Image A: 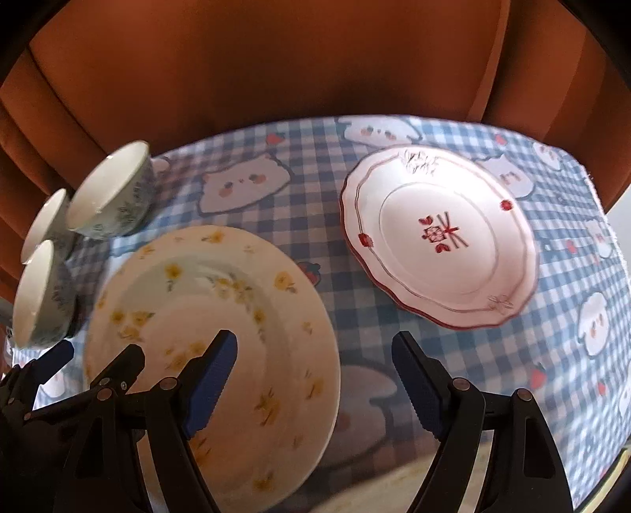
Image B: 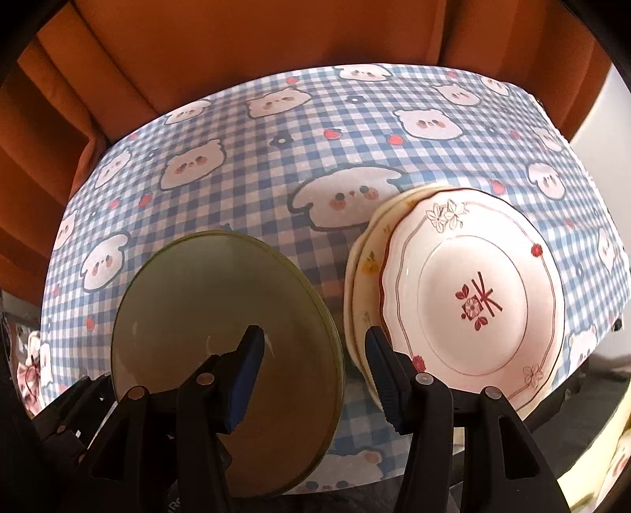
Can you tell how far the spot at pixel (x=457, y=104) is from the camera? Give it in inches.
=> 11.6
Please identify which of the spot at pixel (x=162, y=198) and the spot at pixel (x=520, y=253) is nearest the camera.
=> spot at pixel (x=520, y=253)
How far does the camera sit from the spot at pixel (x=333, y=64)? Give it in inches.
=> 13.6
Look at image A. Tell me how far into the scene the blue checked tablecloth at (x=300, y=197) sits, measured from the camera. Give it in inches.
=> 8.7
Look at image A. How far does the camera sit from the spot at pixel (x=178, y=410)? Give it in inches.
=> 2.4
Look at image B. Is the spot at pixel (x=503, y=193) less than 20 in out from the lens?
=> Yes
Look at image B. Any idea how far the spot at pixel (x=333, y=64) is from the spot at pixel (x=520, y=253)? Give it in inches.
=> 17.9
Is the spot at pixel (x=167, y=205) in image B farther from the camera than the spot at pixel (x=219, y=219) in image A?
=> Yes
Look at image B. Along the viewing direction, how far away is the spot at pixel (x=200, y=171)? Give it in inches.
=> 10.6
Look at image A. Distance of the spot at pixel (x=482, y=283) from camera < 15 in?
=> Yes
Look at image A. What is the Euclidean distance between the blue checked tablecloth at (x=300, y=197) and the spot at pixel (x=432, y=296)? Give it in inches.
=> 5.7
